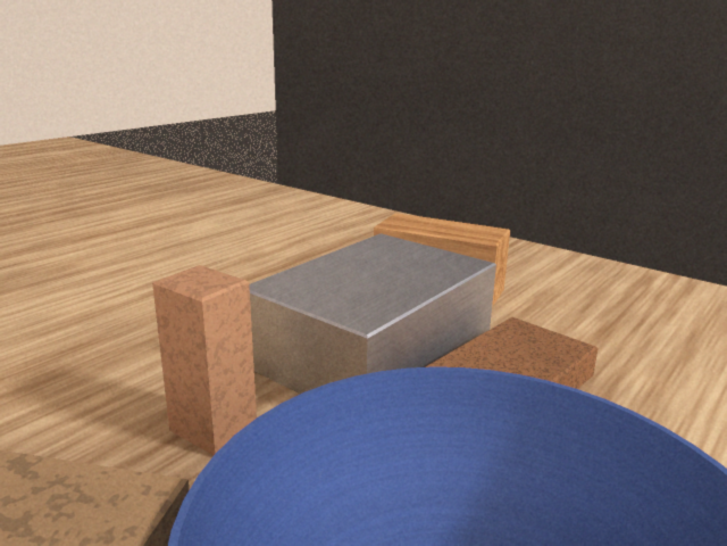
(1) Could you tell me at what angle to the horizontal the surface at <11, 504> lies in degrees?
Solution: 0
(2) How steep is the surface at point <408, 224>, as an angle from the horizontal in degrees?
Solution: 1
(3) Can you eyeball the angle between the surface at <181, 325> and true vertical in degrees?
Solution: 0
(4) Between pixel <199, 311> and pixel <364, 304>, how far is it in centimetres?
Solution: 6.3
